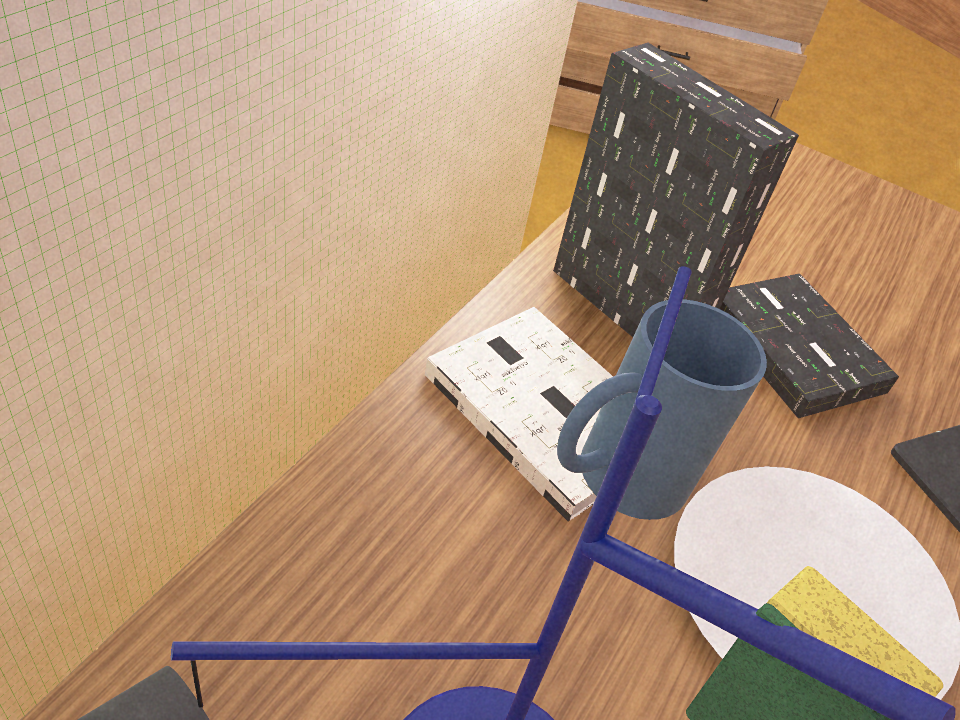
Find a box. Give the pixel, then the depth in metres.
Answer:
(808, 346), 0.979 metres

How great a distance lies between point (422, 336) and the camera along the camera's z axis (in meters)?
1.559

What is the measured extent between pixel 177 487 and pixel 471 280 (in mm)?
712

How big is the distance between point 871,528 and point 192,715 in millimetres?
642

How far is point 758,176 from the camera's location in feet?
2.612

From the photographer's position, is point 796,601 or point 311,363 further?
point 311,363

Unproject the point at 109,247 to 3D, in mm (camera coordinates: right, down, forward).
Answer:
(-330, -100, 797)

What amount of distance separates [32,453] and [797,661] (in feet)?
2.452

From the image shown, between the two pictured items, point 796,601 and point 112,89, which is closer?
point 796,601

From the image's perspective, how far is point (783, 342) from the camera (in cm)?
97.7

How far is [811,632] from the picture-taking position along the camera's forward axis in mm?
327

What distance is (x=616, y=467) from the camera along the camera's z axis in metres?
0.355

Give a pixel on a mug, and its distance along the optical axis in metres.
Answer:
[683, 400], 0.433 metres

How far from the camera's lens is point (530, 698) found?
503mm

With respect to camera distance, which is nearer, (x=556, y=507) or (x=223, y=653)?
(x=223, y=653)

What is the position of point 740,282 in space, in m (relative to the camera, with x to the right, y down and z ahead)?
(0.317, -0.094, 1.089)

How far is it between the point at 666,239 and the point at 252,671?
551 millimetres

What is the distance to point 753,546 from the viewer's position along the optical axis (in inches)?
31.86

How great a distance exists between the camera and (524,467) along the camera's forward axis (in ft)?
2.704
